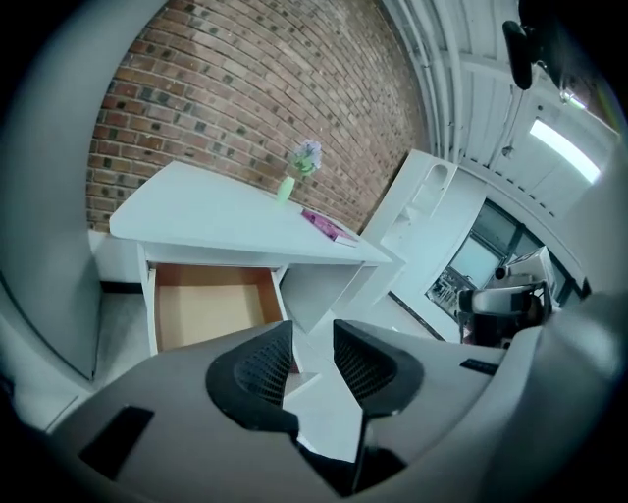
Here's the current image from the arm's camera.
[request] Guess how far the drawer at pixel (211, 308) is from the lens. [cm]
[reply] Its depth is about 33 cm.
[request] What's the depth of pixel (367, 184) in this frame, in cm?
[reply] Close to 139 cm.
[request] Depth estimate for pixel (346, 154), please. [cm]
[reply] Roughly 101 cm.
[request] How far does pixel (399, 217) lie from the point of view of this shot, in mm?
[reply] 2130 mm.
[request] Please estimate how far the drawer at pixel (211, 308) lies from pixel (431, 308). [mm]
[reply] 3091 mm
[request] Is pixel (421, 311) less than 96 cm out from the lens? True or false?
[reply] false
